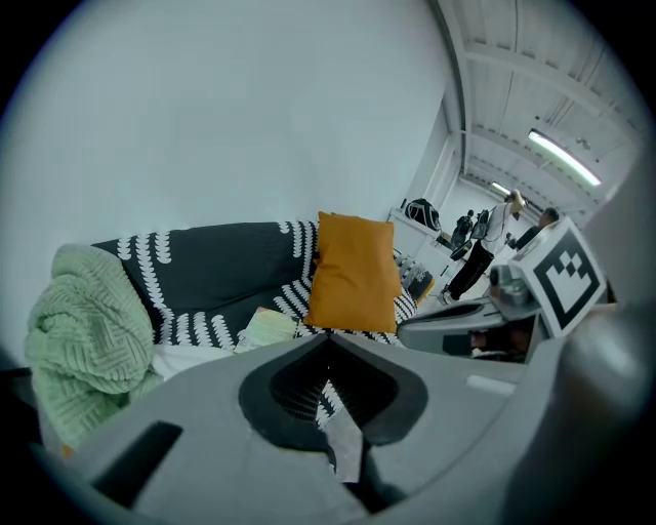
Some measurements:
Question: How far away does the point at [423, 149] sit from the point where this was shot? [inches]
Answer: 50.3

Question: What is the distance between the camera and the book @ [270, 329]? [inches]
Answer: 19.0

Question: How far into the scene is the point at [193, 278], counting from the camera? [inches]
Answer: 17.3

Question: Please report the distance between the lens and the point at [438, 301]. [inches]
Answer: 68.6

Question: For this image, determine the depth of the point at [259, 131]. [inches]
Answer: 16.9

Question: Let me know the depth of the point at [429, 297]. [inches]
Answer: 69.5

